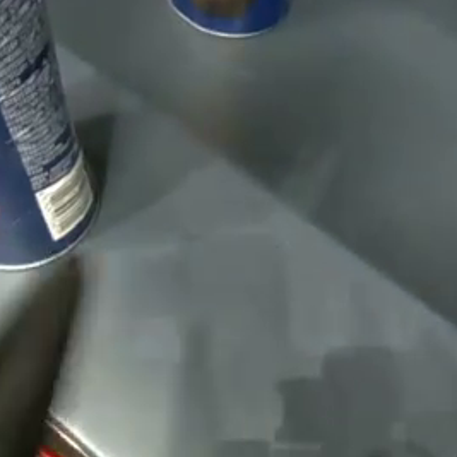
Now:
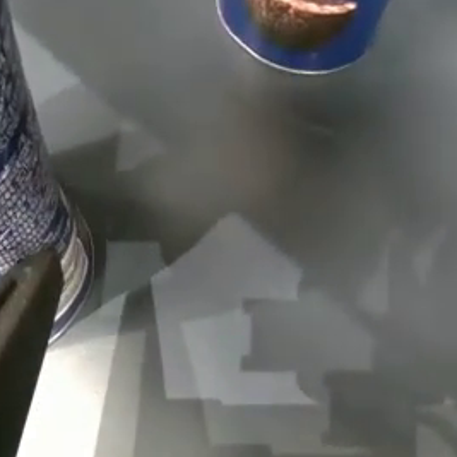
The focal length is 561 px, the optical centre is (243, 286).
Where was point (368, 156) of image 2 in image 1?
[286, 93]
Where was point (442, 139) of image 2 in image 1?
[346, 80]
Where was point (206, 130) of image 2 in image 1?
[158, 80]
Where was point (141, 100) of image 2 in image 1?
[107, 60]
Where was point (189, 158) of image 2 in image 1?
[145, 99]
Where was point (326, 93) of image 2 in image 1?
[252, 50]
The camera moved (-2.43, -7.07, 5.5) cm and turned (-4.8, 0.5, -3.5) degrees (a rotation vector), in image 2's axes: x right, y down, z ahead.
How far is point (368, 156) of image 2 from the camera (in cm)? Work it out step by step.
Match in image 1: (286, 93)
Lens distortion: small
Corrected for the turn = (286, 93) rotated by (4.8, -0.5, 3.5) degrees = (296, 42)
Shift in y = 42 - 156 = -114 px
Pixels from centre = 42 - 286 = -244 px
Depth = (focal length · move down - pixels from centre · move ahead) / shift = (561 · (-7.07) - (-244) · 5.5) / (-114) = (-3966.27 - (-1342)) / (-114) = -2624.27 / (-114) = 23.0 cm
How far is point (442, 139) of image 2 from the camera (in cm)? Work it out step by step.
Match in image 1: (346, 80)
Lens distortion: small
Corrected for the turn = (346, 80) rotated by (4.8, -0.5, 3.5) degrees = (359, 32)
Shift in y = 32 - 139 = -107 px
Pixels from centre = 32 - 286 = -254 px
Depth = (focal length · move down - pixels from centre · move ahead) / shift = (561 · (-7.07) - (-254) · 5.5) / (-107) = (-3966.27 - (-1397)) / (-107) = -2569.27 / (-107) = 24.0 cm
